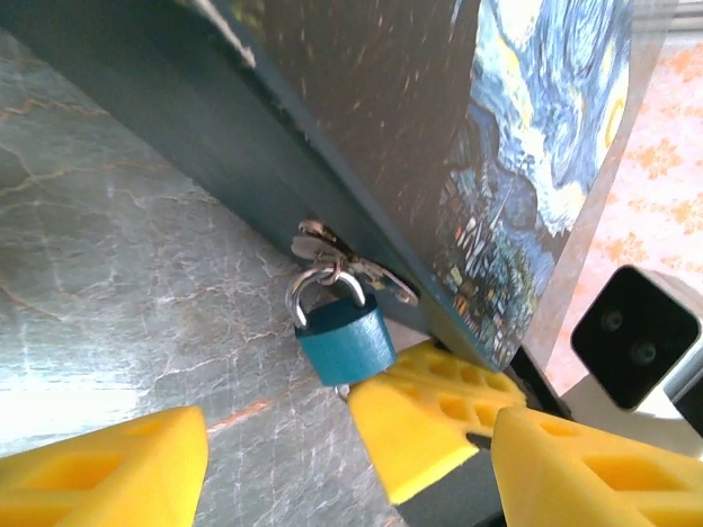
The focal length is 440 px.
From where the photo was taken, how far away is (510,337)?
154 millimetres

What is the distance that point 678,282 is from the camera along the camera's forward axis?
16.8 cm

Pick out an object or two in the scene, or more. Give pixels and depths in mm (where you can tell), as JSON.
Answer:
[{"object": "small teal padlock", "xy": [344, 340], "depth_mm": 121}, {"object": "painted box", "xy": [518, 140], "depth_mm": 111}, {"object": "key", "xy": [343, 391]}]

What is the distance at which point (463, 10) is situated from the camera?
0.252 ft

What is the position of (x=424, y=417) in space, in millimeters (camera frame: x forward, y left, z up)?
(135, -22, -47)

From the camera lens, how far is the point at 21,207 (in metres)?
0.097

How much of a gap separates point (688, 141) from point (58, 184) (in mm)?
770

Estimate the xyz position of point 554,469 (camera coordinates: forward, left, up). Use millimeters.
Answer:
(69, -32, -32)

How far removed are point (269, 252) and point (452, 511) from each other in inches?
4.17

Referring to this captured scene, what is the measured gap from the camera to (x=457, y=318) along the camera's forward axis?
0.391 feet

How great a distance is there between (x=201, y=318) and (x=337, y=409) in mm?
107

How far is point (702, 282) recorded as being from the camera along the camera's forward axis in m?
0.593

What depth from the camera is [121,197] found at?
0.371 feet

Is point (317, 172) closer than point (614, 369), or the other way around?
point (317, 172)

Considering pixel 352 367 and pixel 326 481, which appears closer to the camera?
pixel 352 367

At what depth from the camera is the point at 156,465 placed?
7.0 centimetres

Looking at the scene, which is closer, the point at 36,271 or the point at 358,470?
the point at 36,271

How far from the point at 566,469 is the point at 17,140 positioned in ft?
0.399
